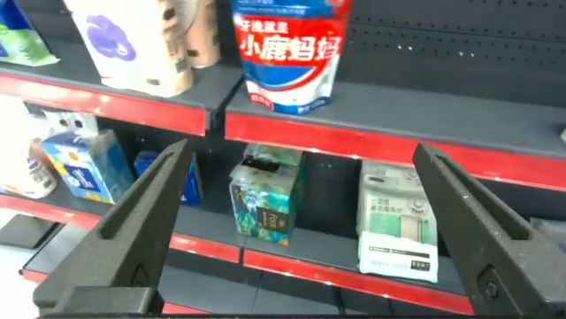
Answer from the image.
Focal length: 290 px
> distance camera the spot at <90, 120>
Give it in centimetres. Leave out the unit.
66.3
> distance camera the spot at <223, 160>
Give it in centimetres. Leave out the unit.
86.1
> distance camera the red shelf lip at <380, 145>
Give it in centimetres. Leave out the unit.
41.3
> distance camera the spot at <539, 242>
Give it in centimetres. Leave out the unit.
7.7
